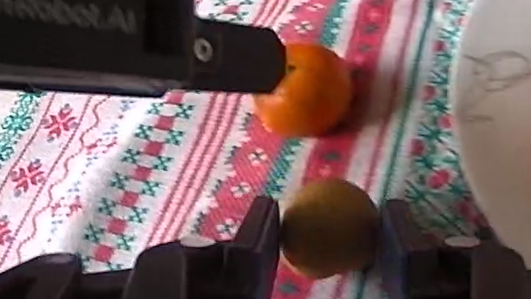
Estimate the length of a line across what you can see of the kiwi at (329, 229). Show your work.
Physical span ≈ 2.2 cm
Opposite edges: (329, 179), (329, 275)
Span in the image = 275 - 179 = 96 px
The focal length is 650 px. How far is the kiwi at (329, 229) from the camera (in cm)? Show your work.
Distance = focal length · physical span / span in the image = 650 · 2.2 / 96 = 14.9 cm
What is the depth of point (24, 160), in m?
0.250
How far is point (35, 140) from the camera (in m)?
0.258
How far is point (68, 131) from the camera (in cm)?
25.7
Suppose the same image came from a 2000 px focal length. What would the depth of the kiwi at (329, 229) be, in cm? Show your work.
Distance = focal length · physical span / span in the image = 2000 · 2.2 / 96 = 45.8 cm
